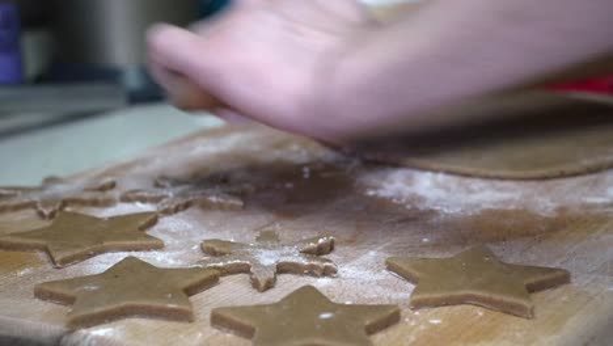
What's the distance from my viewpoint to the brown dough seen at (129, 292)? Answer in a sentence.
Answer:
The distance between the lens and the brown dough seen at (129, 292) is 55.3 cm.
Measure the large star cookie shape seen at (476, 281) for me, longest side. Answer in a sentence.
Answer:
The object referred to as the large star cookie shape seen at (476, 281) is roughly 7.8 cm long.
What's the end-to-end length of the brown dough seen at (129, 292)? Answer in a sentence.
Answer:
The object referred to as the brown dough seen at (129, 292) is roughly 7.6 cm long.
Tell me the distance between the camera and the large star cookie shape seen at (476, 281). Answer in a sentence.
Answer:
The z-distance from the camera to the large star cookie shape seen at (476, 281) is 56.2 cm.
